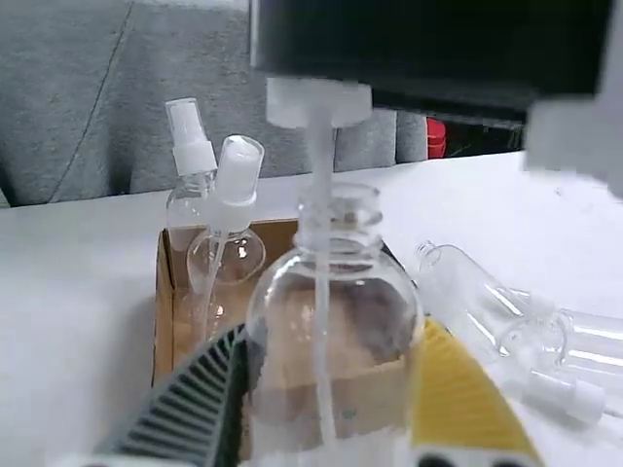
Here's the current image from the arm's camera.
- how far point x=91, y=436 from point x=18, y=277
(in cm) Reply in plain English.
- A straight line from point x=91, y=436 to point x=18, y=277 would be 17.2 centimeters long.
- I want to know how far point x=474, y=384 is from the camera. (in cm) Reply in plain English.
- In this image, the depth of point x=474, y=384 is roughly 9.4 centimeters.
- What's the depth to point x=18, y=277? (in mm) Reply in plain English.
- Point x=18, y=277 has a depth from the camera of 348 millimeters.
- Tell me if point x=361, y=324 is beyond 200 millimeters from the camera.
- no
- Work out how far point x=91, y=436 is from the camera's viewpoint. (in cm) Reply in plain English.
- Looking through the camera, point x=91, y=436 is about 24.2 centimeters away.
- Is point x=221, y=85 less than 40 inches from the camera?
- yes
